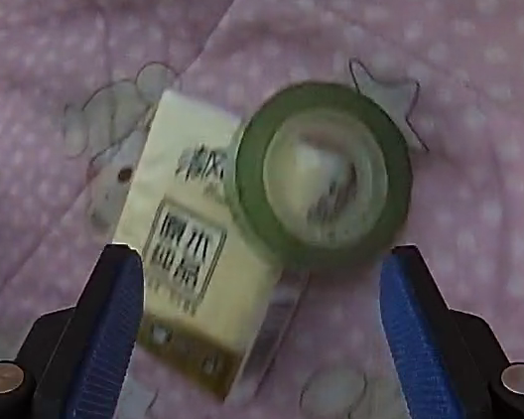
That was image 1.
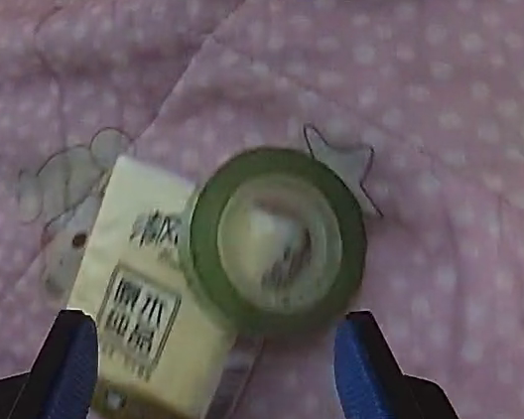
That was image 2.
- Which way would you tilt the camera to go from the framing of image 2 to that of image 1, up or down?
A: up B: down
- B: down
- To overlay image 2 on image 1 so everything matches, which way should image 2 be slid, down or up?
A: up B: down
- A: up
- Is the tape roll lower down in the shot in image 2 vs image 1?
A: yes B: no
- A: yes
